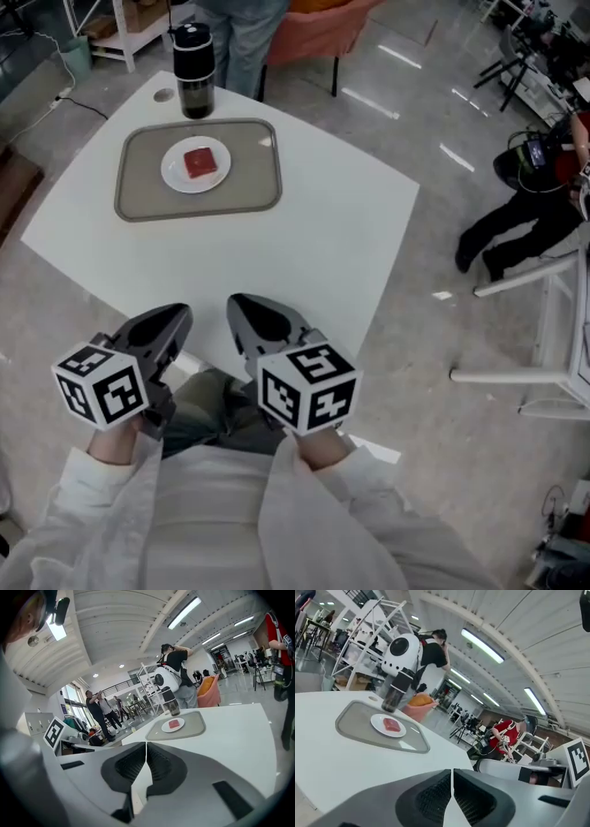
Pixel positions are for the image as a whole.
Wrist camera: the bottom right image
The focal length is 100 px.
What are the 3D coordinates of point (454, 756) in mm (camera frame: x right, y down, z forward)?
(65, 267, 495)

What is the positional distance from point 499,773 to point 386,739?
344 mm

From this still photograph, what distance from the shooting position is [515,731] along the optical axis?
108.6 centimetres

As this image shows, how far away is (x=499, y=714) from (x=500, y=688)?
1.631 meters

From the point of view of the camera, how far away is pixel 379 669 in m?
2.016

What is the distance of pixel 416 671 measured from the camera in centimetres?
100.3

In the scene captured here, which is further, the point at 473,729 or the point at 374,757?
the point at 473,729

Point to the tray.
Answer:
[352, 728]

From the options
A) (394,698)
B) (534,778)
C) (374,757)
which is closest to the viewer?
(534,778)

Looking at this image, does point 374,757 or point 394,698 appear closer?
point 374,757

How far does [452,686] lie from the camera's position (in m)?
4.629

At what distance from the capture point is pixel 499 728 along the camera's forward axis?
120.4 cm

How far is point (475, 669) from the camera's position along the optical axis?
3681 millimetres

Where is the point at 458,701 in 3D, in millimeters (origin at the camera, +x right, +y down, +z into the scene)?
(767, -348, 4653)

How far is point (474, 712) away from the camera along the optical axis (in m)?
4.647

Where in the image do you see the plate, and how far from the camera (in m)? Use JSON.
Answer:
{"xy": [379, 724], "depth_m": 0.353}

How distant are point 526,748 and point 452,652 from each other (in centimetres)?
484.0

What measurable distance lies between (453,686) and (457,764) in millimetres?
4424

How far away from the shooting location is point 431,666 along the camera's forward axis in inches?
190.60
